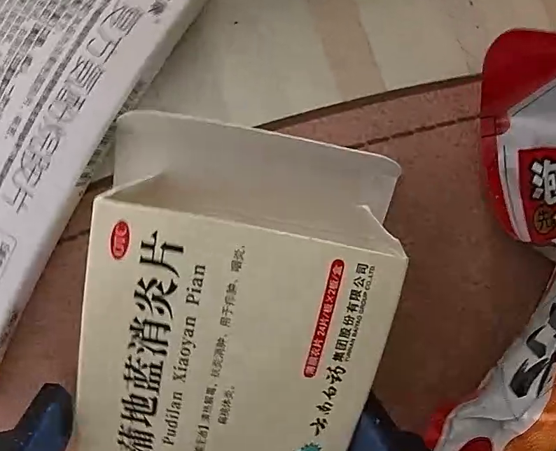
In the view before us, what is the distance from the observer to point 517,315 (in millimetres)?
147

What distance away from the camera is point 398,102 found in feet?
0.44

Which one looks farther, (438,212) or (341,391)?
(438,212)

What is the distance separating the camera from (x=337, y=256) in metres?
0.10

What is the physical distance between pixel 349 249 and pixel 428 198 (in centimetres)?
5.7

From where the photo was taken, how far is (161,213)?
0.09 m

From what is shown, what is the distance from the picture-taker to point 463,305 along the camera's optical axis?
144mm

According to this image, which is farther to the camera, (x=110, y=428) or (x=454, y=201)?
(x=454, y=201)

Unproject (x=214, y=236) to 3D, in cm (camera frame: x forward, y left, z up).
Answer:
(9.0, 1.3, -0.2)

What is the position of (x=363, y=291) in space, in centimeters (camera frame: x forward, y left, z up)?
(9.7, -2.0, -1.5)

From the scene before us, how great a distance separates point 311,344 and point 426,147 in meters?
0.08

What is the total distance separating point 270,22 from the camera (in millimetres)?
126

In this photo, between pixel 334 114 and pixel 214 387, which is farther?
pixel 334 114

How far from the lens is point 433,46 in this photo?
0.13 m

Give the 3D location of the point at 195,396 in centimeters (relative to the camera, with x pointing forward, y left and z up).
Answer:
(9.7, 1.9, -4.1)

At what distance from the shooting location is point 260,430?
0.326ft

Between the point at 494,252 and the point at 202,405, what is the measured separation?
11.4cm

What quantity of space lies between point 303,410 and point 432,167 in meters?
0.09

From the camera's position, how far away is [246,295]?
94mm

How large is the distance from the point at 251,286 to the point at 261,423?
0.04 metres

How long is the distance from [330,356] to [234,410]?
27mm
